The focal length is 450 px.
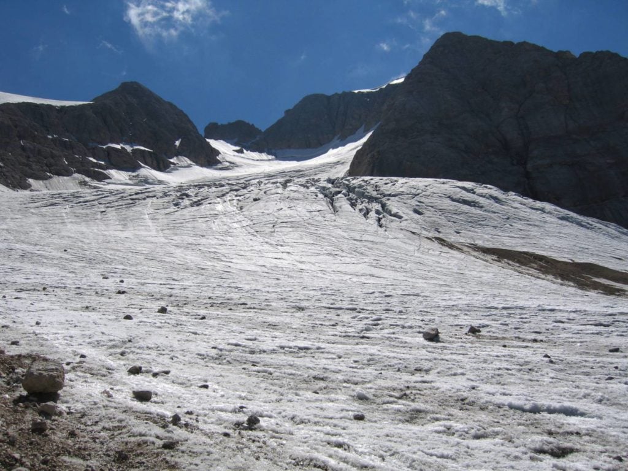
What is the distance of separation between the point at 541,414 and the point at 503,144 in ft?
253

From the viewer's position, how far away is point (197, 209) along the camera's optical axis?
39.2 m

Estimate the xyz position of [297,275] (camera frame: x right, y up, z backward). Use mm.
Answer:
(-748, -1781, -20172)

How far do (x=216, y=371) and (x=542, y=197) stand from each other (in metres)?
67.8

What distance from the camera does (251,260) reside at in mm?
23906

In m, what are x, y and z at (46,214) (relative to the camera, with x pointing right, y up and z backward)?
(-21.69, 1.72, -36.94)

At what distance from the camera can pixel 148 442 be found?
185 inches

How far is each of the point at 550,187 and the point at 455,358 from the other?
66299 millimetres

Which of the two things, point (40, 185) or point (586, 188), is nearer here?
point (586, 188)

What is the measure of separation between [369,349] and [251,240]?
70.7 ft

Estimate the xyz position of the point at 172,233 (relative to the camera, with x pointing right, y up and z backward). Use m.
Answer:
(-9.72, 0.15, -31.27)

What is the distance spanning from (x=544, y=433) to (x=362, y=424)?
221 centimetres

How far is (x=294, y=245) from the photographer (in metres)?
28.2

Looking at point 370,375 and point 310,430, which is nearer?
point 310,430

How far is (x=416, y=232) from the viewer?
33.1 m

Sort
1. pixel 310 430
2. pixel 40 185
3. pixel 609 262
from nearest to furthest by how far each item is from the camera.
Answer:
pixel 310 430, pixel 609 262, pixel 40 185

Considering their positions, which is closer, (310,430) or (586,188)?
(310,430)

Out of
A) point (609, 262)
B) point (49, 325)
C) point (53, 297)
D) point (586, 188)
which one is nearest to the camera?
point (49, 325)

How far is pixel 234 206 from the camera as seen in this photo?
4062 cm

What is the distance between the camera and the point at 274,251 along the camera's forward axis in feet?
86.5

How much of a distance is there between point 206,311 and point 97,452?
24.0 feet

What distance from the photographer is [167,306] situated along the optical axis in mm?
11914

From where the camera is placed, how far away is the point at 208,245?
2783cm
